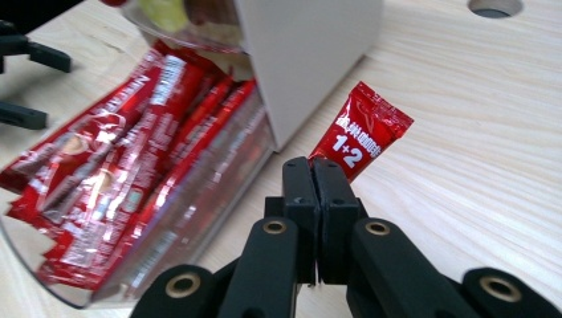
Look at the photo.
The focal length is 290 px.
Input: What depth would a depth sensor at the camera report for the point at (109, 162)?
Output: about 17.7 centimeters
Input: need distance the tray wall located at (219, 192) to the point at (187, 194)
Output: about 2.5 centimeters
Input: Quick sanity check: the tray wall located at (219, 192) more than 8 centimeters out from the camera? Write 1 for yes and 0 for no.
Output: 1
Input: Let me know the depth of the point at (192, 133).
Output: about 17.6 centimeters
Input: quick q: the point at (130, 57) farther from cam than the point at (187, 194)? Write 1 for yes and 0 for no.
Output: 1
